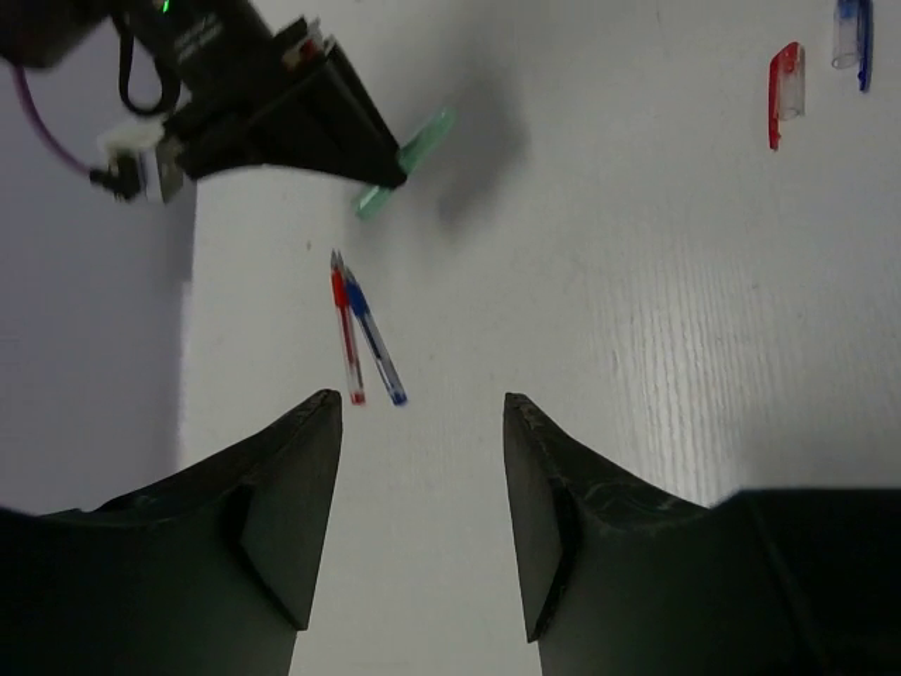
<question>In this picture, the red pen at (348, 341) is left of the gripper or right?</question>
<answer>left</answer>
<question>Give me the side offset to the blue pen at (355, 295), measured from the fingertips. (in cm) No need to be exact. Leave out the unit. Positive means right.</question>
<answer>-6</answer>
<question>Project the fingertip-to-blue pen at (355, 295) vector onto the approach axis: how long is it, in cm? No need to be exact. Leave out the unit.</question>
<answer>23</answer>
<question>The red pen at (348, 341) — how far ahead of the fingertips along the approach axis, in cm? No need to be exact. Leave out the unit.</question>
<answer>20</answer>
